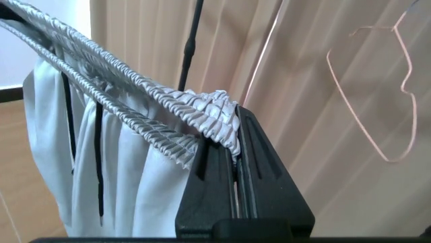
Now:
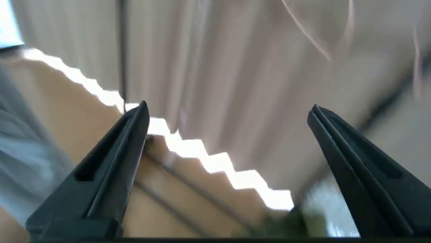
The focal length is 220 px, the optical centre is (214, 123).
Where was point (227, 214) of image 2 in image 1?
out of view
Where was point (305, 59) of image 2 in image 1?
[354, 133]
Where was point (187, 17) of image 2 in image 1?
[238, 79]
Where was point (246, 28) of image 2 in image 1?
[295, 95]
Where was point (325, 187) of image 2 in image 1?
out of view
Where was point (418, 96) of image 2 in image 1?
out of view
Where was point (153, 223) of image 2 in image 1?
out of view
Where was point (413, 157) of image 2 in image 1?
out of view
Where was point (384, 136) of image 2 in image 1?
out of view
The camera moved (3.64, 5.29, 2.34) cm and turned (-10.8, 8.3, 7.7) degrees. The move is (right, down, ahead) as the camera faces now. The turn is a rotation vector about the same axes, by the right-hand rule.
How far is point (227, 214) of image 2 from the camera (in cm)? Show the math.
In image 1: out of view, so can't triangulate
Depth ≈ 99.2 cm
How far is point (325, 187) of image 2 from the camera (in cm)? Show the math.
In image 1: out of view, so can't triangulate
Depth ≈ 69.1 cm
